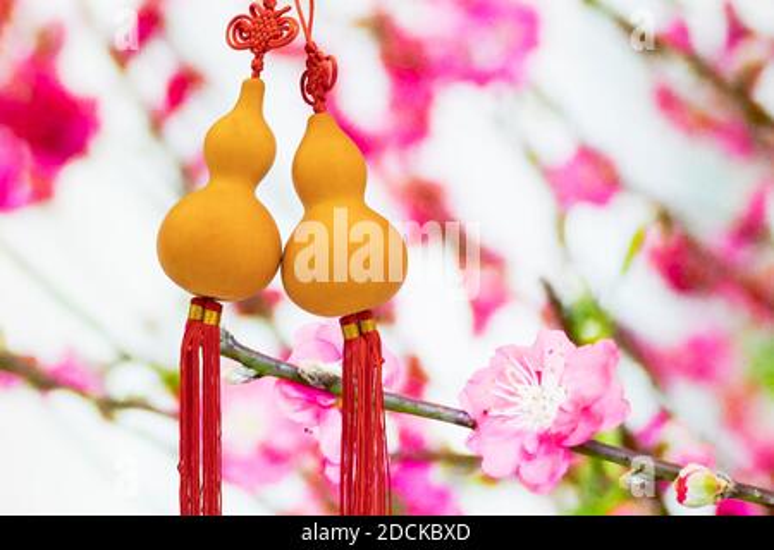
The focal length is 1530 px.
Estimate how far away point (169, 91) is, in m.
0.394
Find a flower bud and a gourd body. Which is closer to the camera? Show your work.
Flower bud: at (700, 487), depth ≈ 39.7 cm
Gourd body: at (227, 212), depth ≈ 33.3 cm
Depths: 33.3 < 39.7
Answer: gourd body
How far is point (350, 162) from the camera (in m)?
0.342
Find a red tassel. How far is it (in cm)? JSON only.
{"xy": [200, 409], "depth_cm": 34.6}
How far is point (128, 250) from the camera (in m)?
0.395
